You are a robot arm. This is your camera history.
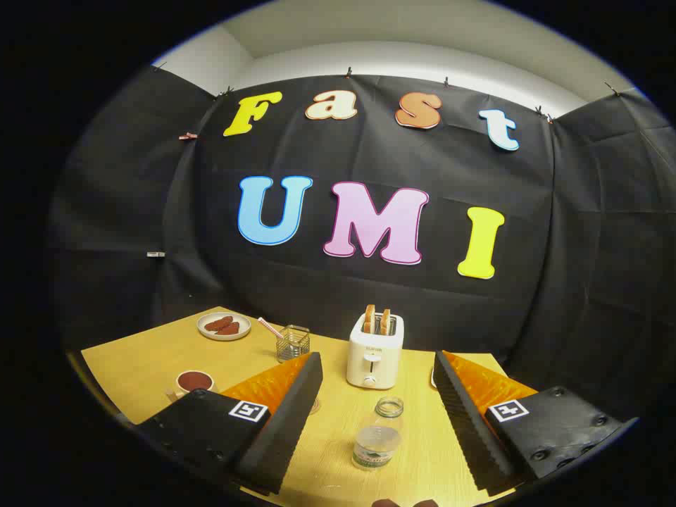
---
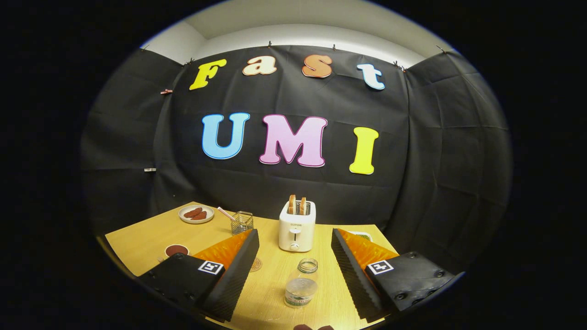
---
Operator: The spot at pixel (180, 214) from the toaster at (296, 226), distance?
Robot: 61.5 centimeters
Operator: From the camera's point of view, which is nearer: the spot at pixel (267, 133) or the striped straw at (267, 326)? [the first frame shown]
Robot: the striped straw at (267, 326)
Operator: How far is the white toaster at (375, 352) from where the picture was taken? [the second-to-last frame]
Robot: 44.1 centimeters
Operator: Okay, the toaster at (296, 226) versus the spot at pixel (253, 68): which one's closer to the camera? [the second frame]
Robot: the toaster at (296, 226)
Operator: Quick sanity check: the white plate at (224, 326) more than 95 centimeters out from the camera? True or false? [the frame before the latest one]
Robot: false
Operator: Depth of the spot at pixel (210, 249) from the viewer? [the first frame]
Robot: 97.5 centimeters
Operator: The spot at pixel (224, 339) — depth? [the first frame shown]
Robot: 63.1 centimeters
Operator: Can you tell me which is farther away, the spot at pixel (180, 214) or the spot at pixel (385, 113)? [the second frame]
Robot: the spot at pixel (385, 113)
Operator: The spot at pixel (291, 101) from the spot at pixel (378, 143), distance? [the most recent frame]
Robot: 55.5 centimeters
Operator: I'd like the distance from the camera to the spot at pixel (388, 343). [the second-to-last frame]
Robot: 44.3 centimeters
